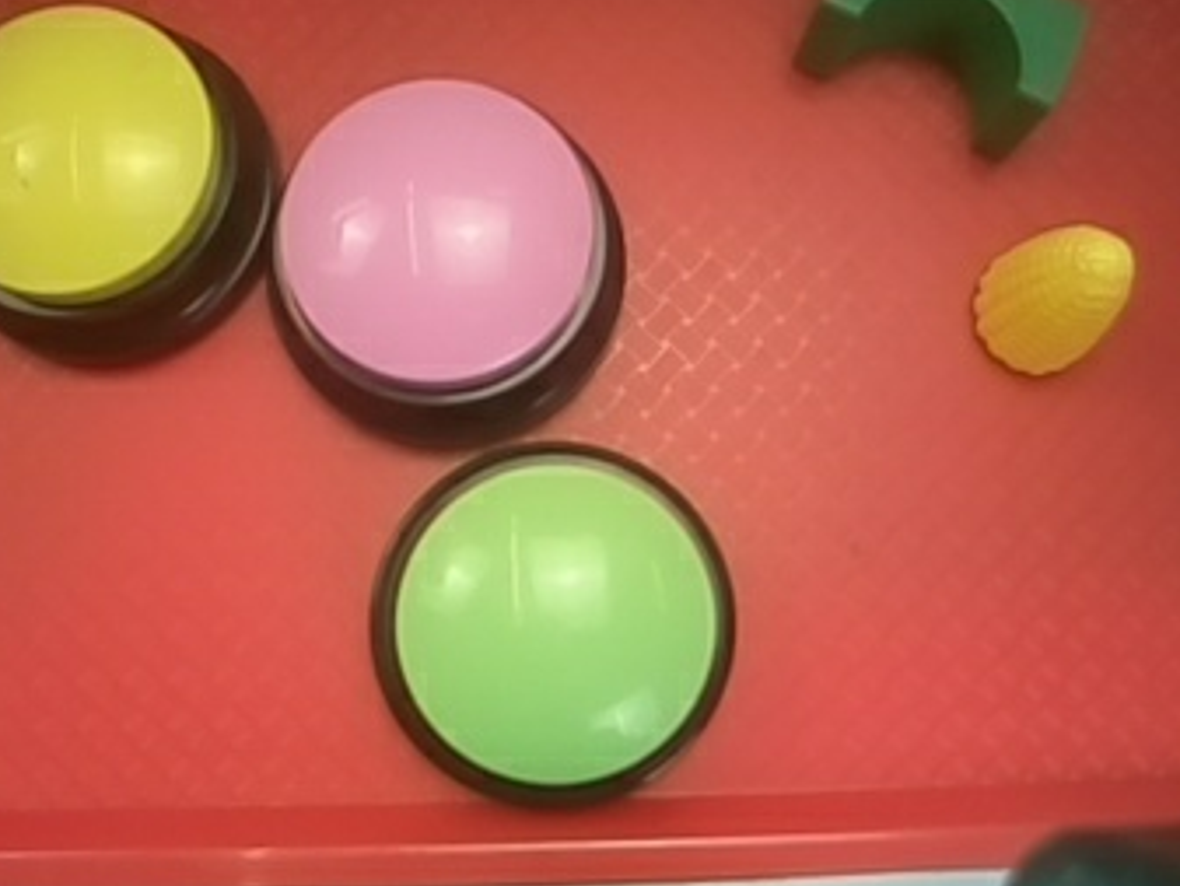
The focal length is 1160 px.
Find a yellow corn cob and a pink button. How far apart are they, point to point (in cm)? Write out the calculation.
Yellow corn cob: pixel (1055, 292), depth ≈ 28.9 cm
Pink button: pixel (439, 246), depth ≈ 28.0 cm
Difference in the image plane ≈ 15.5 cm
Depth difference = 28.9 - 28.0 = 0.9 cm
Total distance = sqrt(difference in the image plane^2 + depth difference^2) = sqrt(15.5^2 + 0.9^2) = 15.5 cm
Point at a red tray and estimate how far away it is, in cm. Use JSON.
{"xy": [1118, 590], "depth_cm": 30.7}
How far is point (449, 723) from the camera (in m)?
0.275
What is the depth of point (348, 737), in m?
0.308
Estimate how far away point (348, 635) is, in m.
0.309
